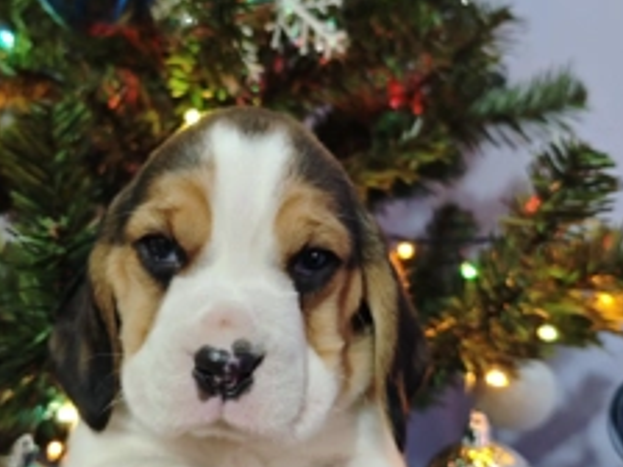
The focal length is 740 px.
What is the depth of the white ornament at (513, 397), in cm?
62.0
